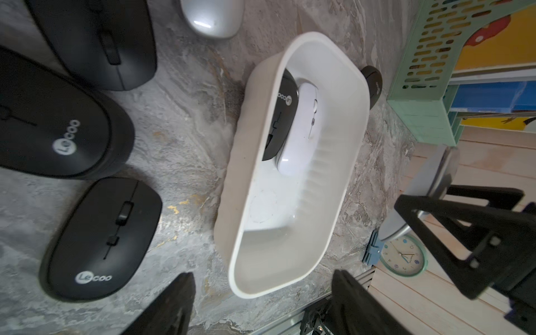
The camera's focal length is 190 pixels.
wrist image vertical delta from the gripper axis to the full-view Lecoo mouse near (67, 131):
0.058 meters up.
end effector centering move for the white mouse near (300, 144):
0.046 meters to the right / 0.011 meters up.
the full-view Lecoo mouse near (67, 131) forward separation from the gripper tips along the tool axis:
0.044 meters.
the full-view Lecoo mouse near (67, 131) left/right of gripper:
Left.
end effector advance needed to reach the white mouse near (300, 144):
0.159 meters.
